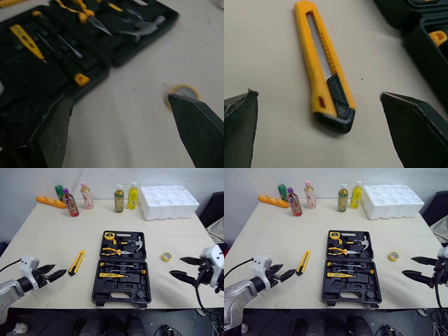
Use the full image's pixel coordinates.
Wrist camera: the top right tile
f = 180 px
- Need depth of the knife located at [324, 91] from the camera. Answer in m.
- The knife located at [324, 91] sits about 0.141 m away.
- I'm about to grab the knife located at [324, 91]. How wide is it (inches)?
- 1.2 in, roughly.
